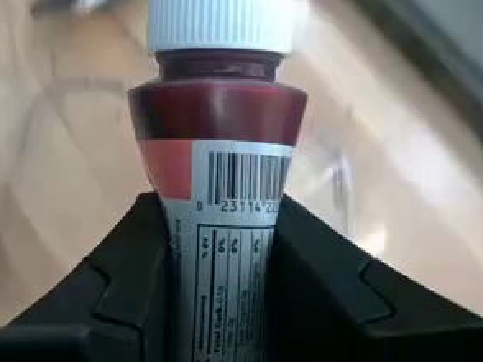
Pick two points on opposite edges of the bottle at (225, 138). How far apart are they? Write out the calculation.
Actual span: about 2.7 cm
Edges: (140, 147), (298, 131)
Span in pixels = sqrt((298 - 140)^2 + (147 - 131)^2) = 159 px
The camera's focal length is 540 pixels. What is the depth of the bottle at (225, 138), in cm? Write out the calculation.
Depth = focal length * actual span / span in pixels = 540 * 2.7 / 159 = 9.2 cm
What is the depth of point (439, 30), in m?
0.29
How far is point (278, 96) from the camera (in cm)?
8.6
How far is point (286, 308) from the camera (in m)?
0.08
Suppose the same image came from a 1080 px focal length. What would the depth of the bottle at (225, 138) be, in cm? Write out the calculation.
Depth = focal length * actual span / span in pixels = 1080 * 2.7 / 159 = 18.3 cm
